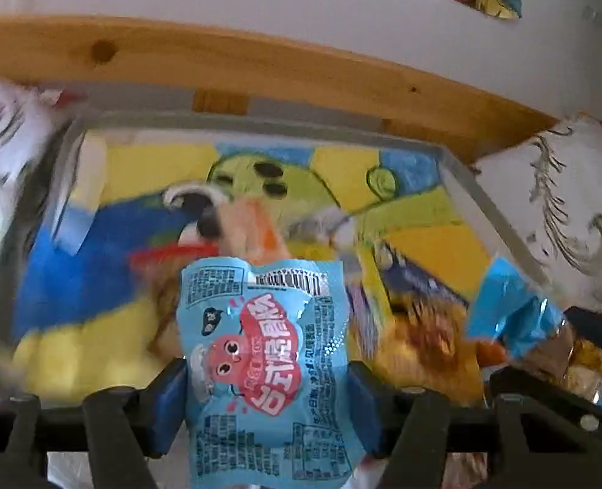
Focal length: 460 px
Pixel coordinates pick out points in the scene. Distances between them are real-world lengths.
Report the point-to-point distance between pixel (117,459) and pixel (377,98). 40.0 centimeters
Report the point-to-point distance between pixel (598,353) and pixel (507,434). 12.2 centimeters
Report the point-to-point distance between pixel (83,24) and pixel (334,205). 25.3 centimeters
distance from camera to pixel (83,24)? 29.9 centimeters
Am I right that pixel (507,434) is closer to the camera than pixel (598,353), or not? Write 1 for yes and 0 for no. 1
Pixel (334,205) vs pixel (456,121): is the first one nearer the camera? Write 1 for yes and 0 for no. 1
